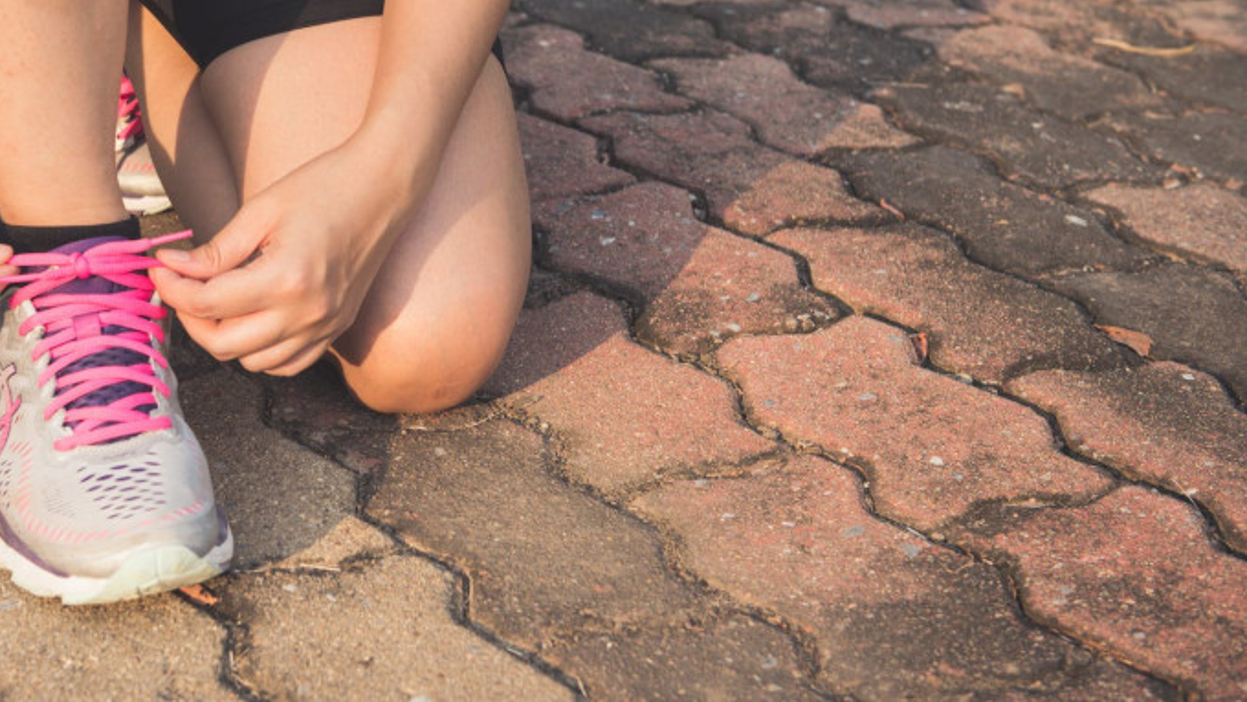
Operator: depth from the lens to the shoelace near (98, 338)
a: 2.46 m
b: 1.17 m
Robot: b
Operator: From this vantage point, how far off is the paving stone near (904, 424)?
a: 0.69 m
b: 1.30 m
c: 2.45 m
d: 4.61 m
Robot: b
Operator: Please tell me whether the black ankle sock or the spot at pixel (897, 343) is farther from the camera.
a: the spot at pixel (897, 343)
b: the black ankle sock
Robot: a
